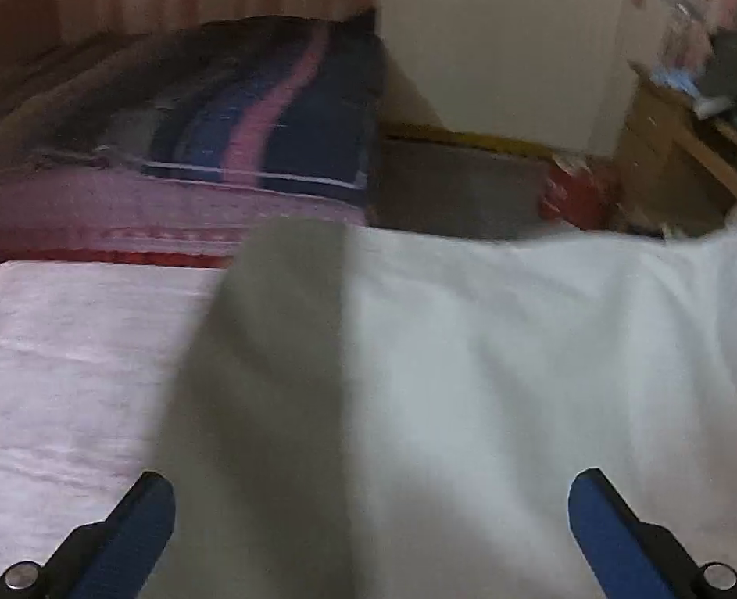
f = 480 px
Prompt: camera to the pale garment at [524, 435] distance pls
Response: 0.209 m.

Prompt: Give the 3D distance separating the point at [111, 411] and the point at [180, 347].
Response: 0.064 m.

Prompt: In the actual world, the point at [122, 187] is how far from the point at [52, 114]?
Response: 0.537 m.

